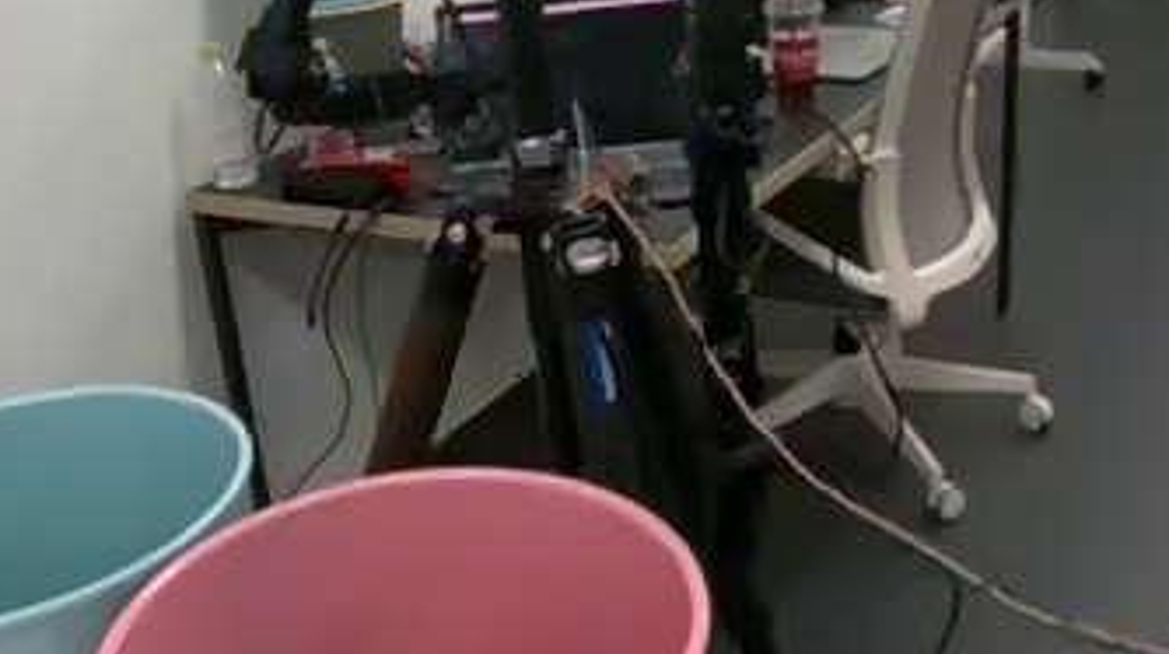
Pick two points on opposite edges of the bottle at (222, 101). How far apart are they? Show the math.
Physical size ≈ 21.6 cm
Edge pixels: (213, 42), (236, 187)
Apparent size = √((236 - 213)² + (187 - 42)²) = 147 px
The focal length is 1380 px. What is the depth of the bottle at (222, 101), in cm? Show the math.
Depth = focal length · physical size / apparent size = 1380 · 21.6 / 147 = 202.8 cm
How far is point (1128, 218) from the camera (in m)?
3.566
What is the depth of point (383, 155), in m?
1.957
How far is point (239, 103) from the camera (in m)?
2.082
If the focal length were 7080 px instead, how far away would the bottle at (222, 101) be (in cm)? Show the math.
Depth = focal length · physical size / apparent size = 7080 · 21.6 / 147 = 1040.3 cm
